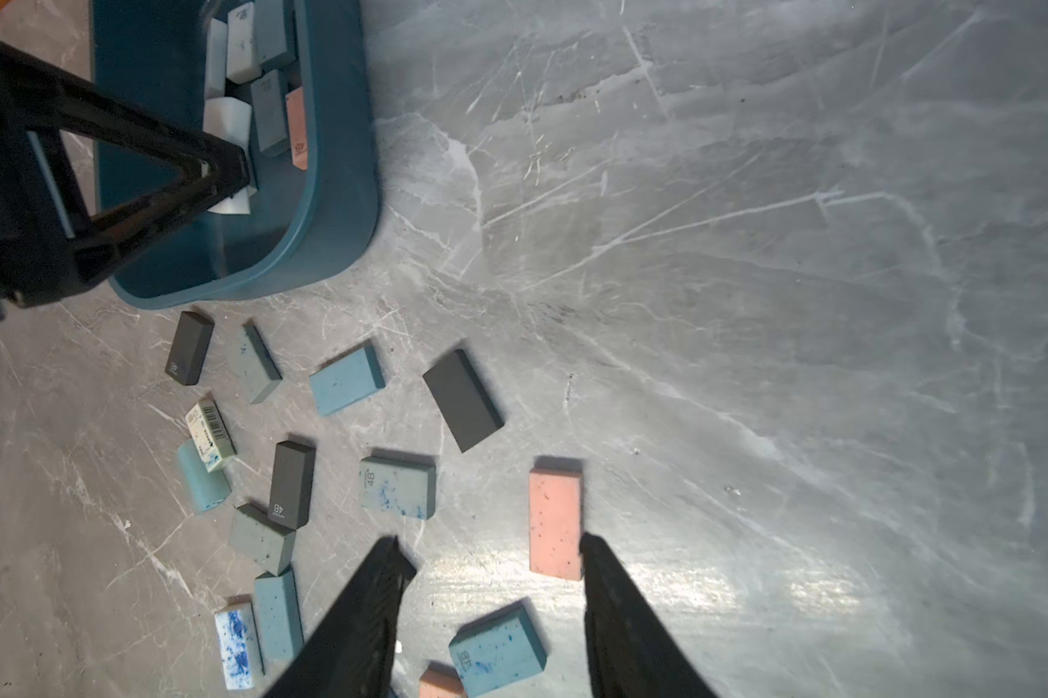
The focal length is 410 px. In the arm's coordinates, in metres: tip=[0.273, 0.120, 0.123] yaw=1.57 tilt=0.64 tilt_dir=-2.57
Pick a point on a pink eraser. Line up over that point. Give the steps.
Pink eraser: at (556, 520)
Spot straight below the gripper: (579, 452)
Gap right in the image ~ -0.009 m
Gap up in the image ~ -0.028 m
Image right, in the arm's axes = (cos(yaw), sin(yaw)) = (cos(1.57), sin(1.57)) = (0.001, 1.000)
Image up, in the arm's axes = (-sin(yaw), cos(yaw)) = (-1.000, 0.001)
Move = gap right * image right + gap up * image up = -0.009 * (0.001, 1.000) + (-0.028) * (-1.000, 0.001) = (0.028, -0.009) m
New position = tip + move = (0.273, 0.120) + (0.028, -0.009) = (0.301, 0.111) m
Length of the move = sqrt(0.028**2 + (-0.009)**2) = 0.029 m
Lined up before the move (within 0.02 m)? 0.029 >= 0.02, so no
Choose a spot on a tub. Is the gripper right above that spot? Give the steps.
Tub: at (337, 161)
Spot straight below the gripper: (579, 452)
Gap right in the image ~ -0.105 m
Gap up in the image ~ 0.130 m
Image right, in the arm's axes = (cos(yaw), sin(yaw)) = (cos(1.57), sin(1.57)) = (0.001, 1.000)
Image up, in the arm's axes = (-sin(yaw), cos(yaw)) = (-1.000, 0.001)
Move = gap right * image right + gap up * image up = -0.105 * (0.001, 1.000) + 0.130 * (-1.000, 0.001) = (-0.130, -0.105) m
New position = tip + move = (0.273, 0.120) + (-0.130, -0.105) = (0.143, 0.015) m
Length of the move = sqrt((-0.130)**2 + (-0.105)**2) = 0.167 m
Lined up (within 0.02 m)? 0.167 >= 0.02, so no
